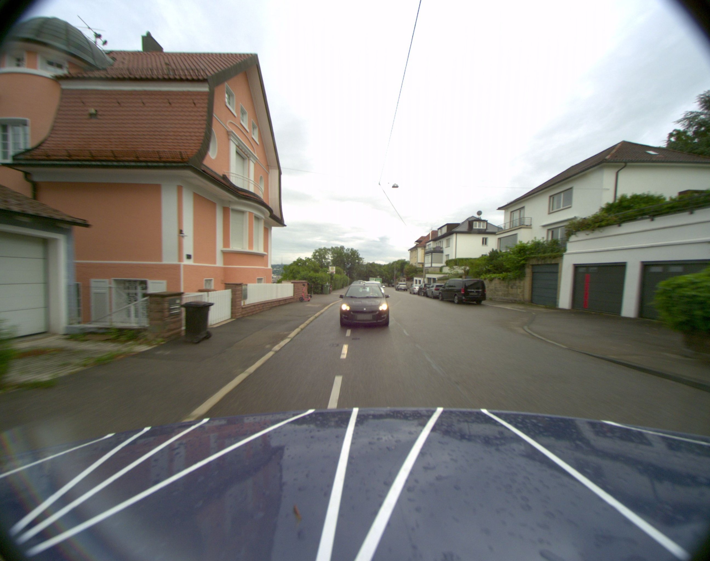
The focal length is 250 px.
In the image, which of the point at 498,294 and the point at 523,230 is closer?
the point at 498,294

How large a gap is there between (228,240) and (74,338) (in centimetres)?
665

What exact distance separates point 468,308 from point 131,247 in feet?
55.6

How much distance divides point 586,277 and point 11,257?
2053 centimetres

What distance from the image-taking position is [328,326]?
925 centimetres

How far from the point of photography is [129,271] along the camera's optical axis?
8.59 m

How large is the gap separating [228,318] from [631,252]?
54.6 feet

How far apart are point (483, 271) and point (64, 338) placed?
90.8 ft

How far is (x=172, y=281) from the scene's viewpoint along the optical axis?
8.60 m

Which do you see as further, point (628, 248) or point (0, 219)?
point (628, 248)

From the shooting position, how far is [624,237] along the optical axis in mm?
11238

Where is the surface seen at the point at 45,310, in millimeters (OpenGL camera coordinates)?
(-6680, -584, -5362)

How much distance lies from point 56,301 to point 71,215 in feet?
17.5

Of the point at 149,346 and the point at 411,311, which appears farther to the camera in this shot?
the point at 411,311

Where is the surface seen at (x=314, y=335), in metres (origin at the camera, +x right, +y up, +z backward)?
(-1.31, -1.61, -7.74)

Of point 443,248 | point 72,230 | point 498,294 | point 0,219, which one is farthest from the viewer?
point 443,248

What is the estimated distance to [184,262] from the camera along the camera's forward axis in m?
8.84

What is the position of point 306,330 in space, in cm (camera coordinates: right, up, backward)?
(-170, -161, -853)

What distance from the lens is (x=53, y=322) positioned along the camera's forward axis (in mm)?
5380

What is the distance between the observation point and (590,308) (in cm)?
1281

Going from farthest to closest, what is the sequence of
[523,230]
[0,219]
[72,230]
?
1. [523,230]
2. [72,230]
3. [0,219]

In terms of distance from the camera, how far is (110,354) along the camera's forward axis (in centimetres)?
505

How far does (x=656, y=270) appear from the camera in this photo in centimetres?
1063
